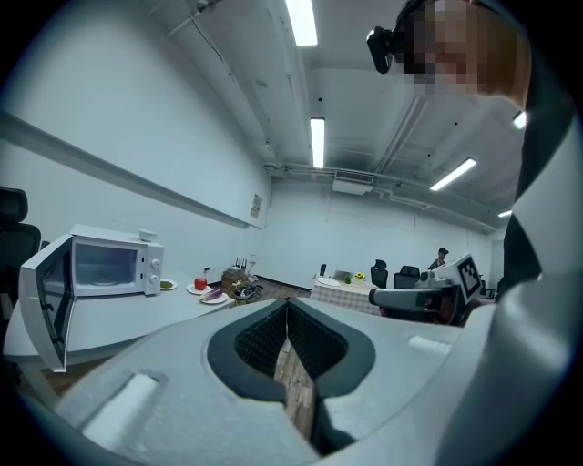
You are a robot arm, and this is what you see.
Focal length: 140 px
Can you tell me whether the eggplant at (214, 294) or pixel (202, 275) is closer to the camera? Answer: The eggplant at (214, 294).
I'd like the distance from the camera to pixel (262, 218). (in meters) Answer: 3.837m.
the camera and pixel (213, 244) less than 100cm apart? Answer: No.
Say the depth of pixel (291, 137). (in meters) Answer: 2.546m.
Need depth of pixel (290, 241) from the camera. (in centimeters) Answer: 376.7cm.
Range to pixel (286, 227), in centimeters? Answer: 384.7cm.
